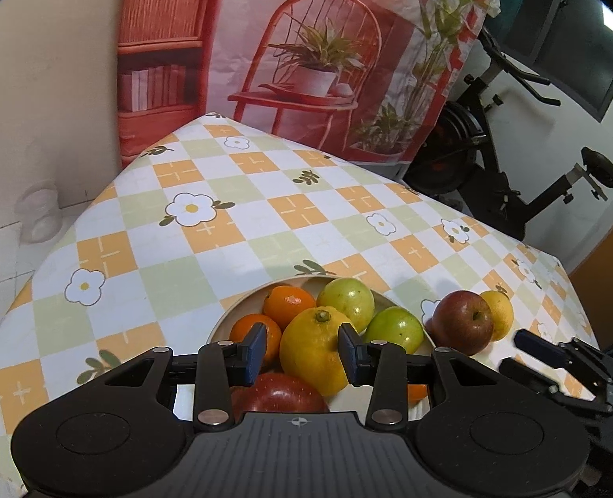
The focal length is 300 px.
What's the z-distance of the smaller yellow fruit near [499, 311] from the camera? roughly 26 centimeters
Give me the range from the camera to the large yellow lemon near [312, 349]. roughly 16 centimeters
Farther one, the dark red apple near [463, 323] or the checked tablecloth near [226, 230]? the checked tablecloth
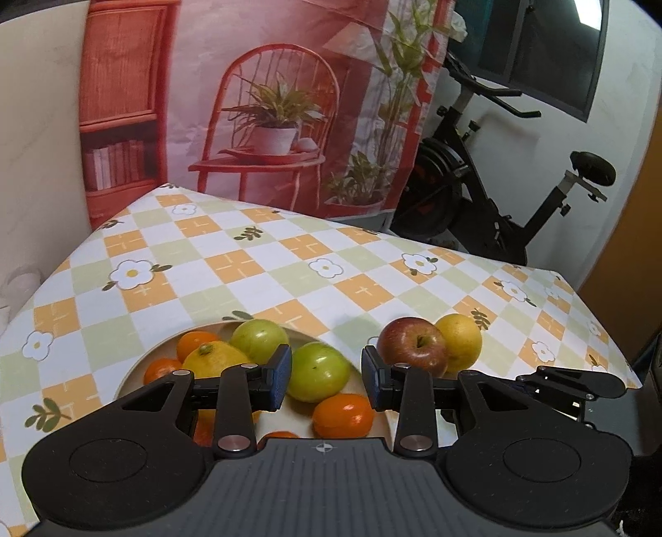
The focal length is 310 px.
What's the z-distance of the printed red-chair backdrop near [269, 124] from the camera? roughly 77 centimeters
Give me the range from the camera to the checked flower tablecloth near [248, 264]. roughly 36 centimeters
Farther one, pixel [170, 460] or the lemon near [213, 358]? the lemon near [213, 358]
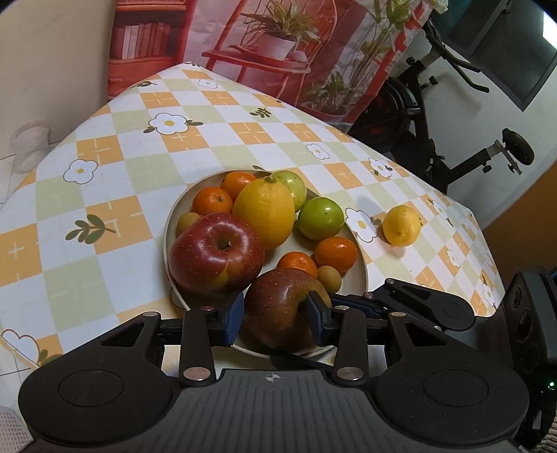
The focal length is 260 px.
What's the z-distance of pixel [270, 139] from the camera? roughly 38 centimeters
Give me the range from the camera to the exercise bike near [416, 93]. roughly 108 centimeters
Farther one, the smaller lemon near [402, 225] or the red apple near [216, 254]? the smaller lemon
